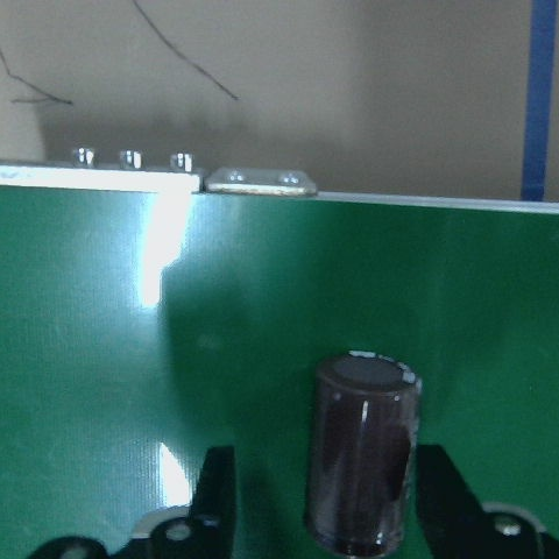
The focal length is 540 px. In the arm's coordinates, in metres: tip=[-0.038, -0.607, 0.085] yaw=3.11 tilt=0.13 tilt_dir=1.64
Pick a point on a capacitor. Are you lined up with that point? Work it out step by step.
Capacitor: pixel (362, 457)
Going straight down, the gripper lands at: (323, 474)
Error right in the picture ≈ 0.010 m
Error up in the picture ≈ 0.014 m
Picture right, in the arm's axes = (cos(yaw), sin(yaw)) = (cos(3.11), sin(3.11)) = (-1.000, 0.032)
Picture up, in the arm's axes = (-sin(yaw), cos(yaw)) = (-0.032, -1.000)
Move = error right * picture right + error up * picture up = 0.010 * (-1.000, 0.032) + 0.014 * (-0.032, -1.000) = (-0.010, -0.014) m
Goal = tip + move = (-0.038, -0.607) + (-0.010, -0.014) = (-0.048, -0.621) m
Distance to move = sqrt((-0.010)^2 + (-0.014)^2) = 0.017 m
Lined up (within 0.02 m)? 0.017 < 0.02, so yes
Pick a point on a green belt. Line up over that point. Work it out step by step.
Green belt: pixel (57, 327)
Going straight down, the gripper lands at: (323, 474)
Error right in the picture ≈ -0.079 m
Error up in the picture ≈ 0.043 m
Picture right, in the arm's axes = (cos(yaw), sin(yaw)) = (cos(3.11), sin(3.11)) = (-1.000, 0.032)
Picture up, in the arm's axes = (-sin(yaw), cos(yaw)) = (-0.032, -1.000)
Move = error right * picture right + error up * picture up = -0.079 * (-1.000, 0.032) + 0.043 * (-0.032, -1.000) = (0.078, -0.046) m
Goal = tip + move = (-0.038, -0.607) + (0.078, -0.046) = (0.040, -0.653) m
Distance to move = sqrt(0.078^2 + (-0.046)^2) = 0.091 m
Lined up before moving (within 0.02 m)? 0.091 >= 0.02, so no
